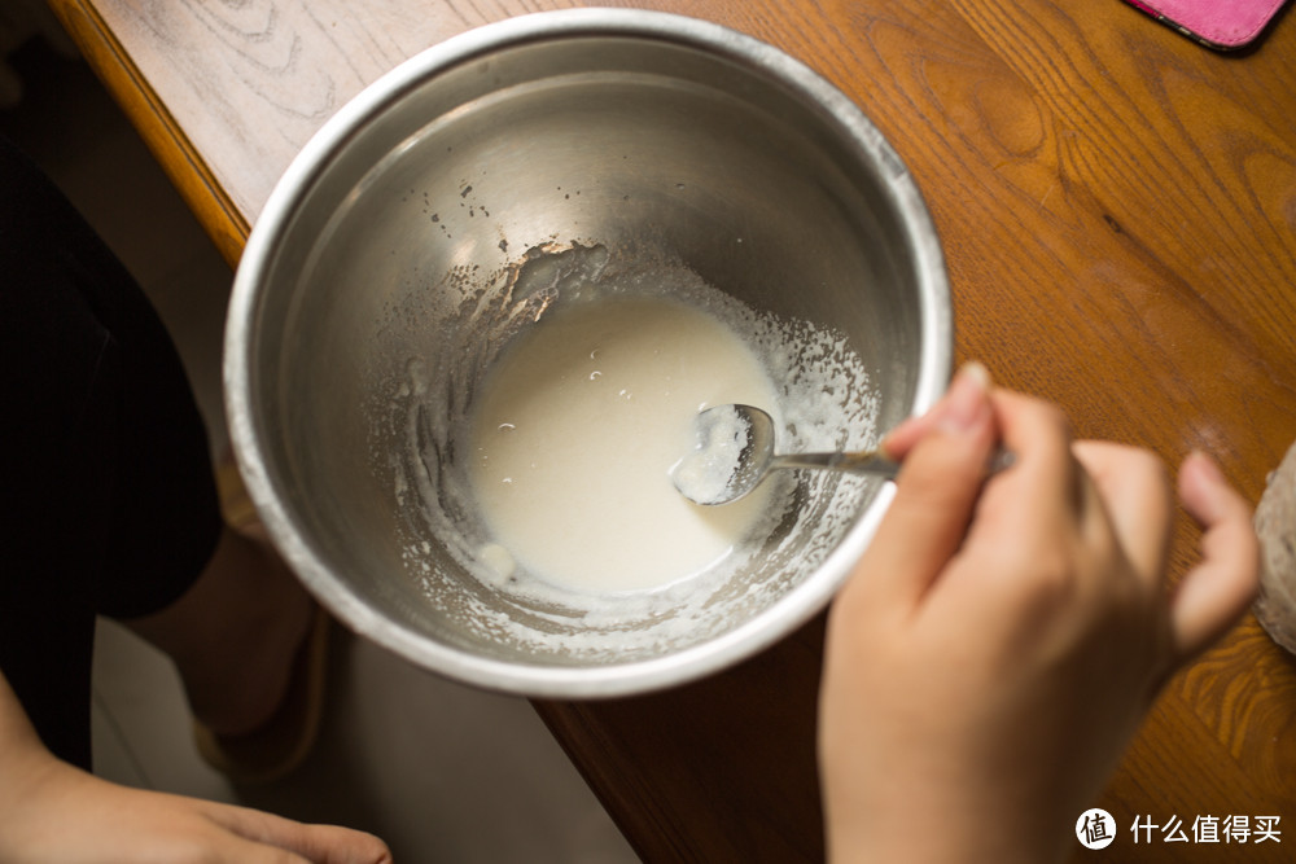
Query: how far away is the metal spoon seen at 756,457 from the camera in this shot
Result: Around 13.1 inches.
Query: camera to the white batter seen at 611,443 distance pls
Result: Around 13.9 inches.
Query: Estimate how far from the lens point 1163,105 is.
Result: Around 13.3 inches.
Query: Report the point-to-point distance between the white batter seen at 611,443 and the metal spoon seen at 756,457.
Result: Around 2.1 inches.
